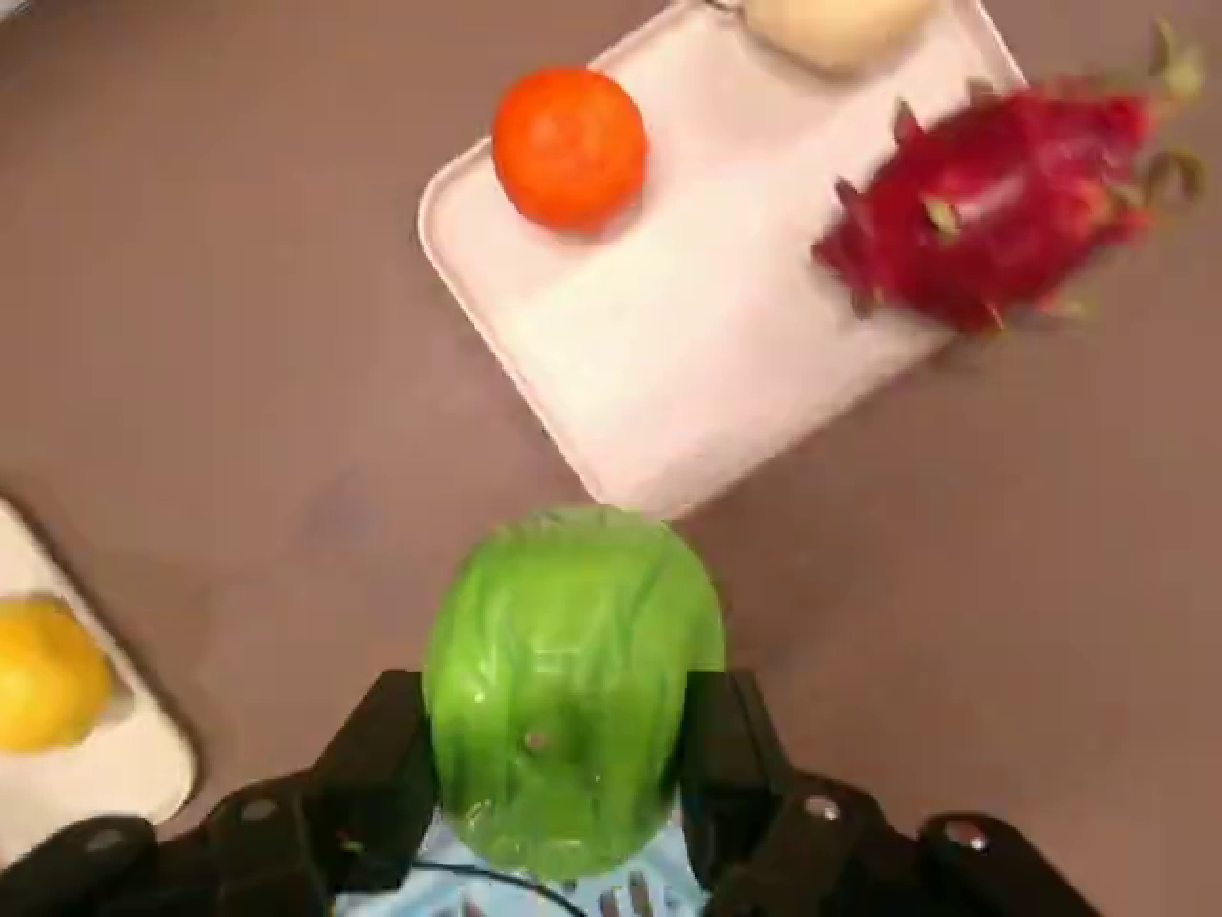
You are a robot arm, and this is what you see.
Is the pixel column number of the dragon fruit @ 995,176 lower than that of the image's centre column?
no

As the camera sees it, on which side, right or left, is the green apple @ 569,686 free to be touched without a sideways swipe also catching the dragon fruit @ 995,176?
left

A scan reads the image's pixels row by row starting from the bottom. Which does it reach first, the dragon fruit @ 995,176 or the green apple @ 569,686?
the green apple

Pulled directly away from the camera, would the green apple @ 569,686 lead the way ahead of the orange @ 569,144?
no

